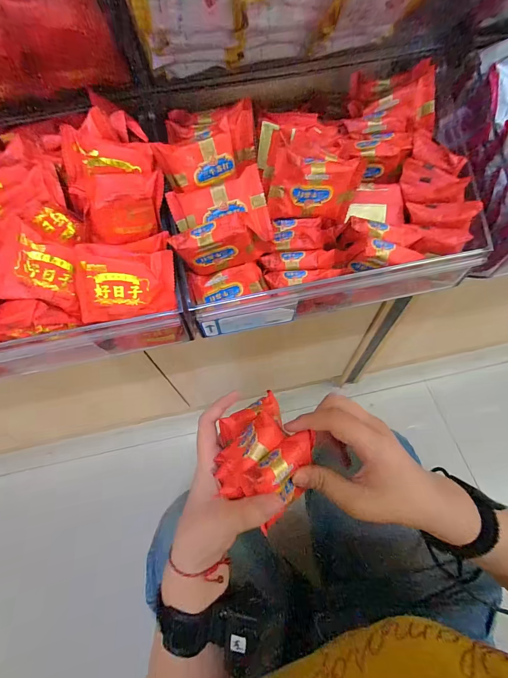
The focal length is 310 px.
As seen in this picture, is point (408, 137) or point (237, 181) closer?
point (237, 181)

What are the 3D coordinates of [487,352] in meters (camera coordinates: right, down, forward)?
(0.646, 0.039, 0.855)

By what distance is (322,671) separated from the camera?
23.2cm

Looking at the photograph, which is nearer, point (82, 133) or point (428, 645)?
point (428, 645)

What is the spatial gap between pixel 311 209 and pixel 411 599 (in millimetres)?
514

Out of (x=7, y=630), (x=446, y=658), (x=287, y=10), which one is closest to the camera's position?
(x=446, y=658)

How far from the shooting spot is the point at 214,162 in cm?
27.8

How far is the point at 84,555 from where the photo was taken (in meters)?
0.87

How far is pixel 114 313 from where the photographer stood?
270 mm

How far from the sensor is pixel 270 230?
282mm

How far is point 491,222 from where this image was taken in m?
0.34

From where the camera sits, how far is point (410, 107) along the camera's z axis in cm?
31.8

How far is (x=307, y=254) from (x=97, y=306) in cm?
19.1

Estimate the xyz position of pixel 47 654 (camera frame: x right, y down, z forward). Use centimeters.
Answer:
(-50.0, 76.3, 75.0)

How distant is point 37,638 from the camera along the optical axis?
2.468 feet

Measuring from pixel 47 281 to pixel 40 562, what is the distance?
0.91m

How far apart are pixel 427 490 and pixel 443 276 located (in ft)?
0.75

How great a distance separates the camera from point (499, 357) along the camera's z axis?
0.84 m

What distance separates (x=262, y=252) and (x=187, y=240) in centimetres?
7.2

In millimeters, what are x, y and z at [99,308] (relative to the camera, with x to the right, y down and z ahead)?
(-132, -26, 264)

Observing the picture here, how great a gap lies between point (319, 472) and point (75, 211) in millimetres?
304

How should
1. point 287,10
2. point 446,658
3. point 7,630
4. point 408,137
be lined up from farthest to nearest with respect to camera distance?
1. point 7,630
2. point 408,137
3. point 287,10
4. point 446,658

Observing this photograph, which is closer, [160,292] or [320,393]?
[160,292]
